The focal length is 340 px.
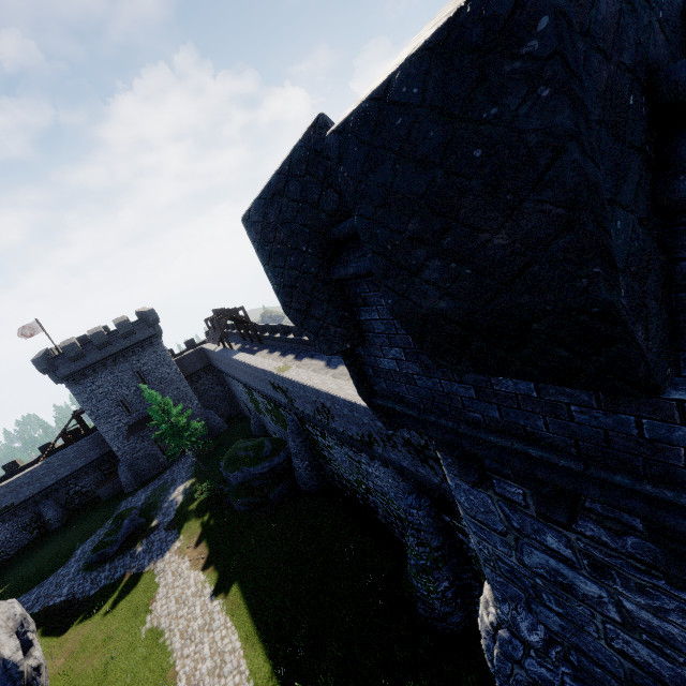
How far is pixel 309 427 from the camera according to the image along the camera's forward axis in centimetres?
2280

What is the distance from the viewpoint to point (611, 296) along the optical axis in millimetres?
1291

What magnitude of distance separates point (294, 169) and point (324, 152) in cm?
34

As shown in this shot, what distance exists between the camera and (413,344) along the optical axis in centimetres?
327

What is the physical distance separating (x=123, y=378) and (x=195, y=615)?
26779 mm

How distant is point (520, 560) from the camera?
4582 millimetres

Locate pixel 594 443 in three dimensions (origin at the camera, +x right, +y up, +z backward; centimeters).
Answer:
(165, -66, -225)

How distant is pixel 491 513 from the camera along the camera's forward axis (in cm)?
458

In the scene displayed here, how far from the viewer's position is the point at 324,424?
17.9 meters

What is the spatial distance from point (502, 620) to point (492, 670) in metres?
1.30

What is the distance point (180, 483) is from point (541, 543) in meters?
37.8

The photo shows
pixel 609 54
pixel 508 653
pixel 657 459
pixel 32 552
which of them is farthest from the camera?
pixel 32 552

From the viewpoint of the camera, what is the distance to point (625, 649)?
3793 millimetres

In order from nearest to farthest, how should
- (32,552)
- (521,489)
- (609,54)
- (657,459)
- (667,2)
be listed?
(609,54) → (667,2) → (657,459) → (521,489) → (32,552)

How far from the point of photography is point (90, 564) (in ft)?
91.0

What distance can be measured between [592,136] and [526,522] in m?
4.29

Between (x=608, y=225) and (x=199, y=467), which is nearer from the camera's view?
(x=608, y=225)

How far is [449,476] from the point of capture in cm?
505

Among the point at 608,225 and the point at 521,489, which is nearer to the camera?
the point at 608,225

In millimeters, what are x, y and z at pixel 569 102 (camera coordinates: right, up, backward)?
(730, 775, -1104)

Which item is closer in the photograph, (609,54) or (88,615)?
(609,54)

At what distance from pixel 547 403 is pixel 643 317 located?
114 centimetres

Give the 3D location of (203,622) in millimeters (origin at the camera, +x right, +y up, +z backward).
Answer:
(-7793, -15556, -19109)
